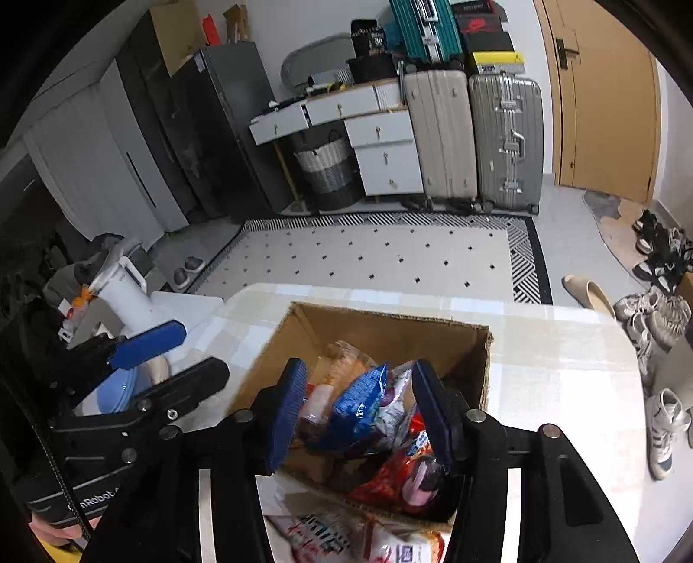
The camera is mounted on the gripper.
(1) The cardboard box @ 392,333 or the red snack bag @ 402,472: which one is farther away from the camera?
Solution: cardboard box
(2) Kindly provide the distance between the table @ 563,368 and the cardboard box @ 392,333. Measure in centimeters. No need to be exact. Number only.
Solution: 23
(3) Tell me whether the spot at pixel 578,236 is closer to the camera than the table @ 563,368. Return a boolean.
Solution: False
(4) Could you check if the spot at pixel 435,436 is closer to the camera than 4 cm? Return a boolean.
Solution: False
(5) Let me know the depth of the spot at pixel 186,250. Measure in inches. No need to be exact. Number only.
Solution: 88
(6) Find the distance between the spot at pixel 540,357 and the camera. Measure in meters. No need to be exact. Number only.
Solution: 0.28
